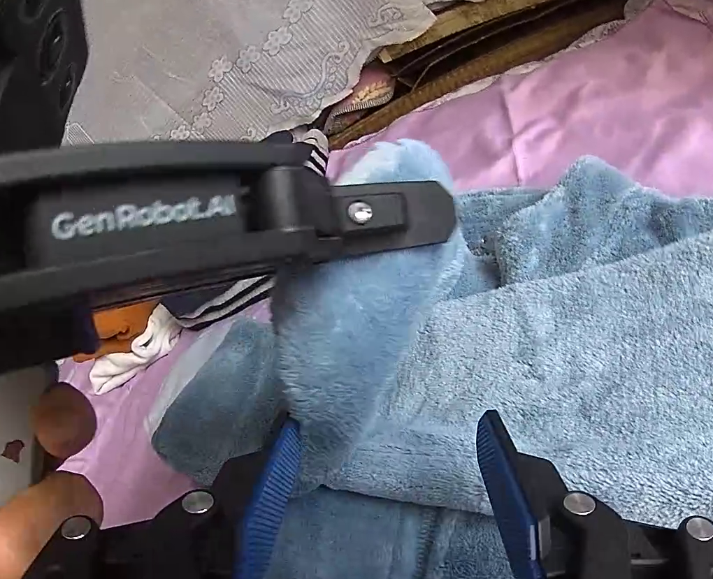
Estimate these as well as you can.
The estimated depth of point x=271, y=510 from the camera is 8.6 centimetres.
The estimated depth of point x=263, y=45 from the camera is 59.7 centimetres.
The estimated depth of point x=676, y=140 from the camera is 22.5 centimetres.
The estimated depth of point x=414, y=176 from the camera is 12.3 centimetres.
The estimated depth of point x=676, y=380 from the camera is 11.0 centimetres.
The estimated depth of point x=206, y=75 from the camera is 65.2 centimetres.
